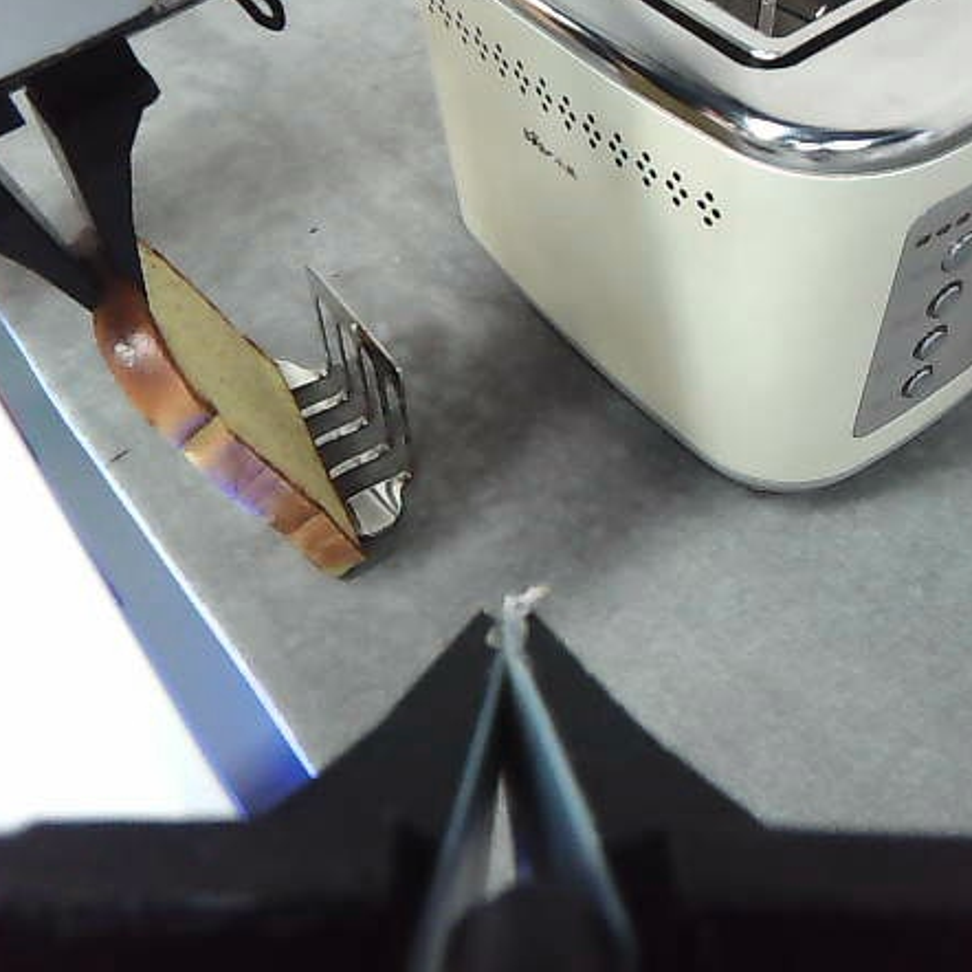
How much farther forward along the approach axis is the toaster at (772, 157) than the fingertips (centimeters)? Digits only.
16.0
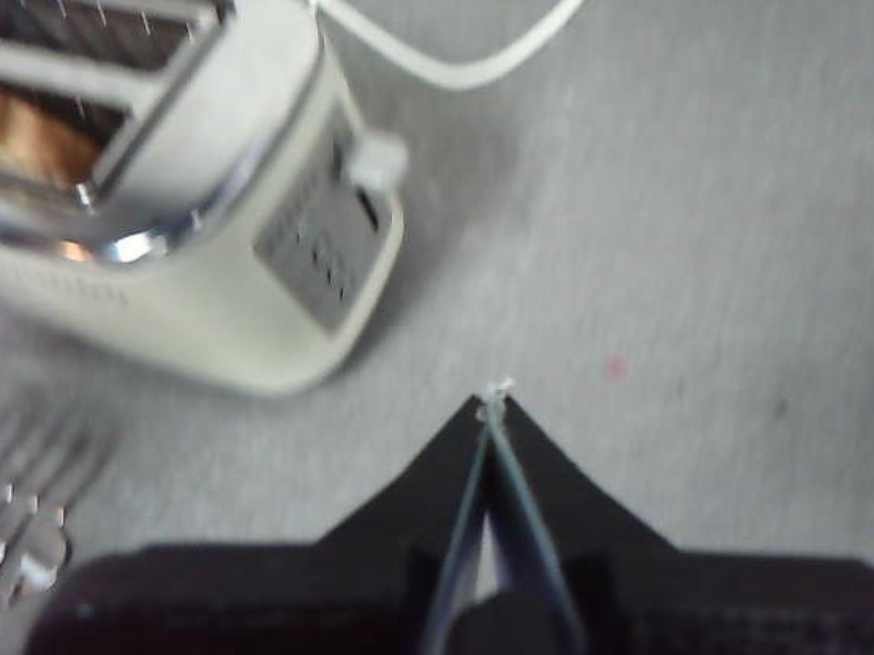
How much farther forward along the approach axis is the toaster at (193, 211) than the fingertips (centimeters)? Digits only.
13.7
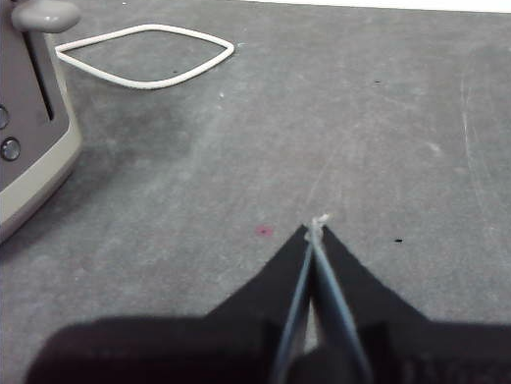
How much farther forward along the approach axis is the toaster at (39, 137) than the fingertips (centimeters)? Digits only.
14.3
